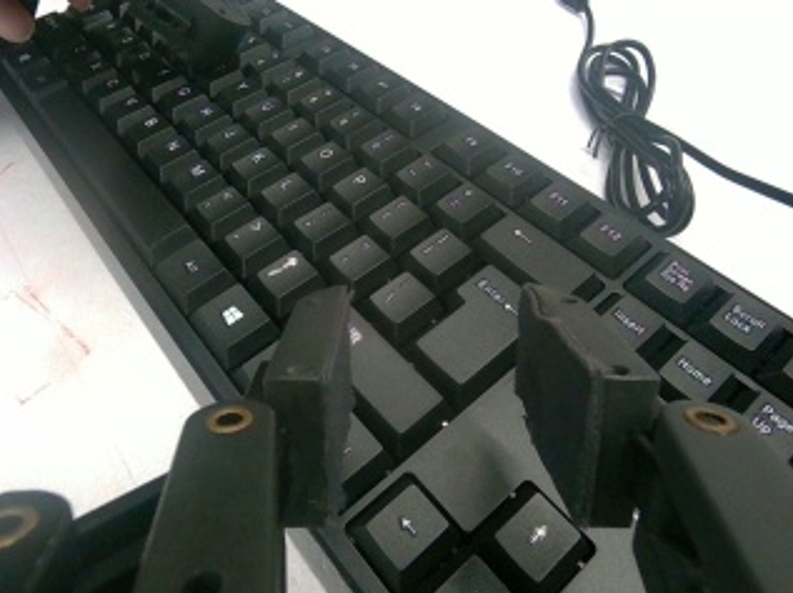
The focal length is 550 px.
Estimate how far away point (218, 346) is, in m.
0.14
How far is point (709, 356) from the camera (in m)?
0.13
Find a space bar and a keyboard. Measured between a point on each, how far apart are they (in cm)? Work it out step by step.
Space bar: pixel (143, 211), depth ≈ 17.7 cm
Keyboard: pixel (276, 173), depth ≈ 18.4 cm
Offset across the image ≈ 4.4 cm
Depth offset = 18.4 - 17.7 = 0.7 cm
Total distance = √(offset across the image² + depth offset²) = √(4.4² + 0.7²) = 4.5 cm
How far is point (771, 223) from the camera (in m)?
0.19
